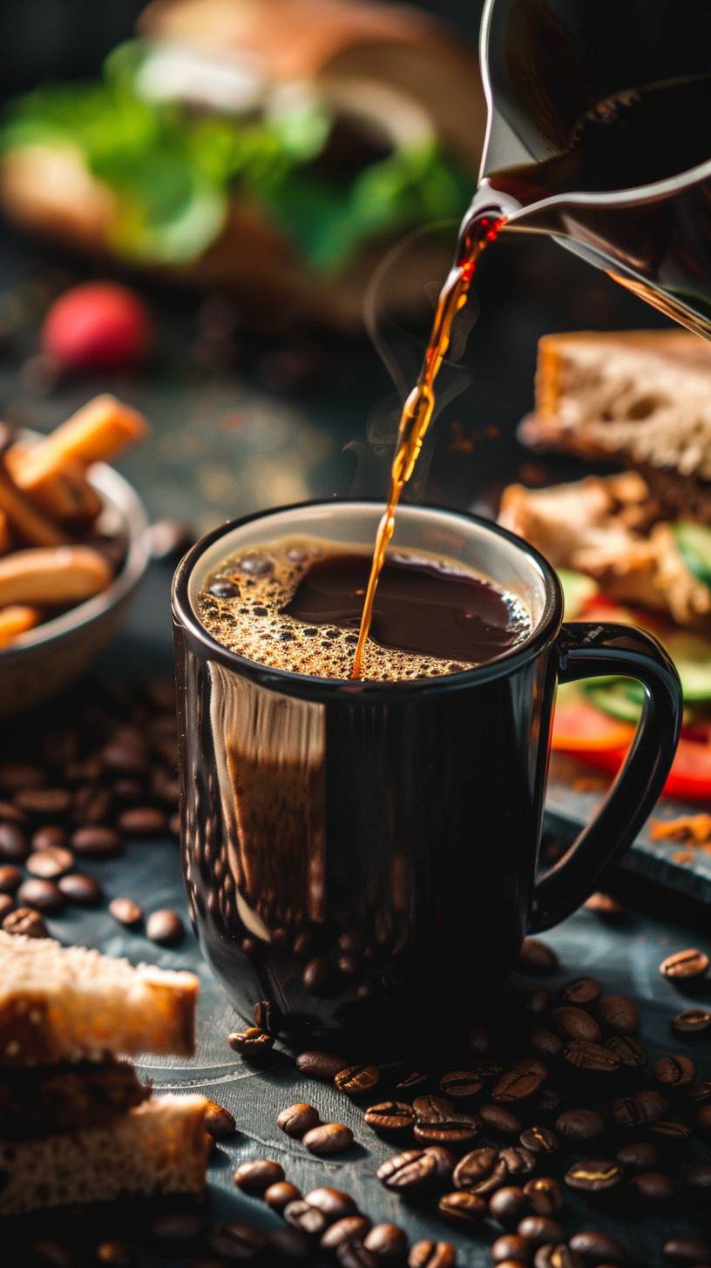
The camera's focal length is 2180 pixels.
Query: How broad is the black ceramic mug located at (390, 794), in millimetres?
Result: roughly 99 millimetres
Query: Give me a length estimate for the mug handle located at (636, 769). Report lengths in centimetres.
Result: roughly 6.6 centimetres
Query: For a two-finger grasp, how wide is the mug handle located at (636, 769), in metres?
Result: roughly 0.031 metres
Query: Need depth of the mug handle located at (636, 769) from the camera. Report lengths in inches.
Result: roughly 18.4 inches
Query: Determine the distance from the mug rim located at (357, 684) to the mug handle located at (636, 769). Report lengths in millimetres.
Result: roughly 81 millimetres
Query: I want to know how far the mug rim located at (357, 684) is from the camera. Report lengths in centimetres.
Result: roughly 41.6 centimetres
